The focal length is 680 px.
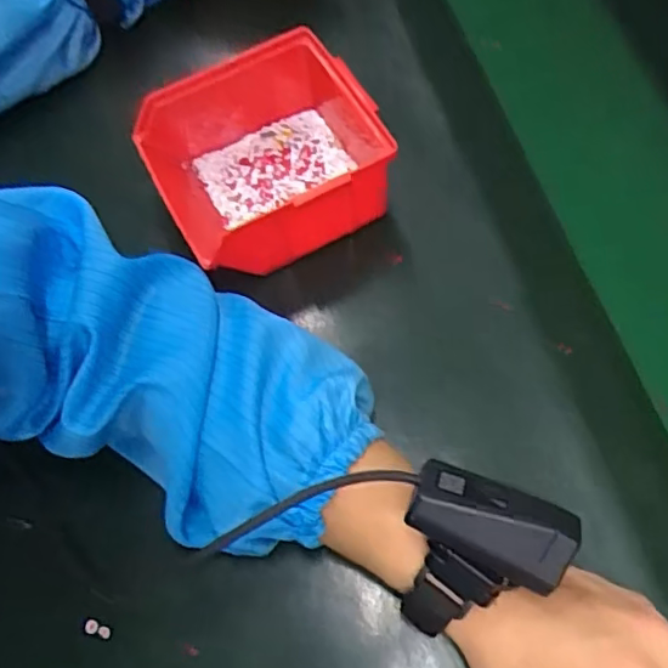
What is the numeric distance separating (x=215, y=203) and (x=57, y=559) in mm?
240

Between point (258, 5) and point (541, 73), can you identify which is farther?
point (541, 73)

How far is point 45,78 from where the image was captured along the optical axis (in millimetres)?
512

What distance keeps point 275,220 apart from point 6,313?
5.91 inches

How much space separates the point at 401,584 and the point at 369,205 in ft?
0.72

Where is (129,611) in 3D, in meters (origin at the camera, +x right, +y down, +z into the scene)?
(-0.107, 0.146, 0.358)

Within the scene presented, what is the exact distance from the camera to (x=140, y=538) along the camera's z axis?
371 millimetres

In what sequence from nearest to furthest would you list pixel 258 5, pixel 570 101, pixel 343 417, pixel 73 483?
1. pixel 343 417
2. pixel 73 483
3. pixel 258 5
4. pixel 570 101

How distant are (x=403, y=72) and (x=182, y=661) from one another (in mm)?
413

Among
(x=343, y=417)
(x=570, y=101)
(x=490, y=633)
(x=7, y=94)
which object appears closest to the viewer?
(x=490, y=633)

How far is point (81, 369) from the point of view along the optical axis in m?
0.32

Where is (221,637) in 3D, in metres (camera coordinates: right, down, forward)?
(-0.058, 0.156, 0.349)

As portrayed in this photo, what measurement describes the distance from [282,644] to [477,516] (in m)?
0.14

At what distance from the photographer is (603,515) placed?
1.214ft

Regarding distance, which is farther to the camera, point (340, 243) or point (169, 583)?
point (340, 243)

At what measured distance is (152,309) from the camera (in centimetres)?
33.7

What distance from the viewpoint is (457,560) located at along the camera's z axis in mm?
288

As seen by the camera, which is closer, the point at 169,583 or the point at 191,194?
the point at 169,583

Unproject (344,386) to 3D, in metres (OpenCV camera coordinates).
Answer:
(0.005, 0.027, 0.343)

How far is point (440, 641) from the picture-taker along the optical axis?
1.104ft

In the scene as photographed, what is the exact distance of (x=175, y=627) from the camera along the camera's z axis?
35.3 cm

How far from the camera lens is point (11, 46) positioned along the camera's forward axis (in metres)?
0.49
